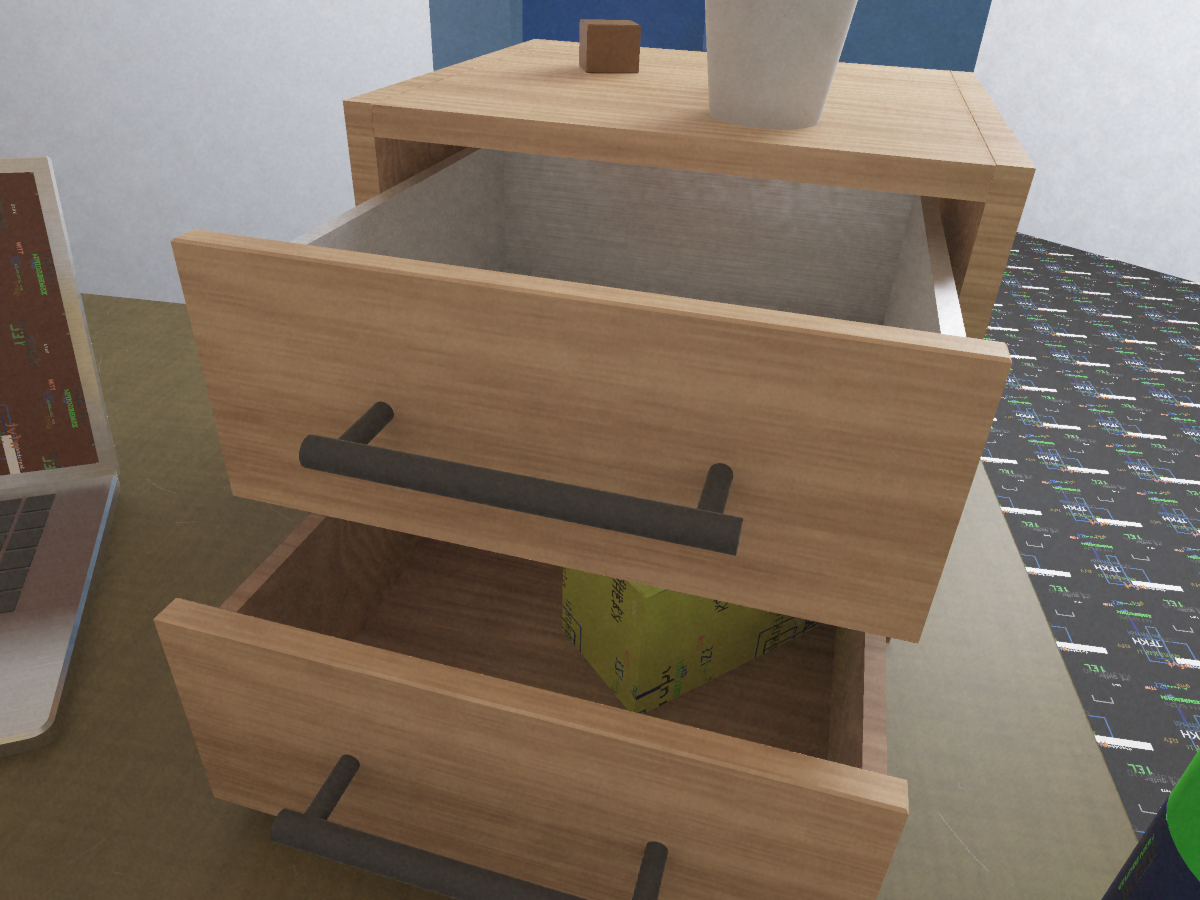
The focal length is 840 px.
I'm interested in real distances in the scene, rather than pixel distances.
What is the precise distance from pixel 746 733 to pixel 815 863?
0.124m

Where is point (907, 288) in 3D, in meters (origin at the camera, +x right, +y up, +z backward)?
(0.149, 0.078, -0.406)

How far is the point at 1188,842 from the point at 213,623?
0.315 m

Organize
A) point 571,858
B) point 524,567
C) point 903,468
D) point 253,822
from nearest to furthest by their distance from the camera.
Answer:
point 903,468, point 571,858, point 253,822, point 524,567

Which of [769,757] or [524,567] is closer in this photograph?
[769,757]

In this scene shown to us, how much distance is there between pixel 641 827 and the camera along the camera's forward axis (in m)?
0.283

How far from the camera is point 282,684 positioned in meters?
0.298

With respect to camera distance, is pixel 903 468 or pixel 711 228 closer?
pixel 903 468

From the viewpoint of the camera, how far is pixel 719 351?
241mm

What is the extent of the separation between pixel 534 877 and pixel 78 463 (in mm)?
422

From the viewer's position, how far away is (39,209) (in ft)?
1.681

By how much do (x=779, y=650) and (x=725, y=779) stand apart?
0.186 meters

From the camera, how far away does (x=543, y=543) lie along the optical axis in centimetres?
29.8

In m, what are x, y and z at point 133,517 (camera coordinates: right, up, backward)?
(-0.301, -0.044, -0.539)

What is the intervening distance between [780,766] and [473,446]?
0.465 feet

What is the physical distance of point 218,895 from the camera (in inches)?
13.23

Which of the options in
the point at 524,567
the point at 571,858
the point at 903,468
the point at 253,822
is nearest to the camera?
the point at 903,468

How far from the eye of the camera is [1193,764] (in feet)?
0.802

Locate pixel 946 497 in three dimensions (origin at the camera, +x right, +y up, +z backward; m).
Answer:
(0.102, -0.014, -0.245)

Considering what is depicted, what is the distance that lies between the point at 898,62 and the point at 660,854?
1.187 m

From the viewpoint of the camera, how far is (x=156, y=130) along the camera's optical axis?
2.091 metres

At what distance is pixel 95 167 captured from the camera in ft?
6.700

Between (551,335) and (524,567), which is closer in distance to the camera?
(551,335)
